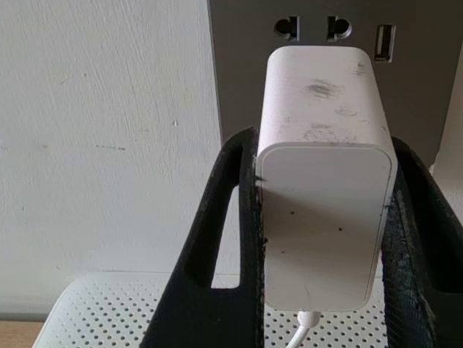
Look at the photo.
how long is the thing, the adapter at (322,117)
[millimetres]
73 mm

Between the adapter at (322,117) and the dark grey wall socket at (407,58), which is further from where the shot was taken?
The dark grey wall socket

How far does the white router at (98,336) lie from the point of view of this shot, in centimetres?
21.1 cm

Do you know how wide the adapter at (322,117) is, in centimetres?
2.9 cm

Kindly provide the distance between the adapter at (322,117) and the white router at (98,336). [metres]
0.162 m

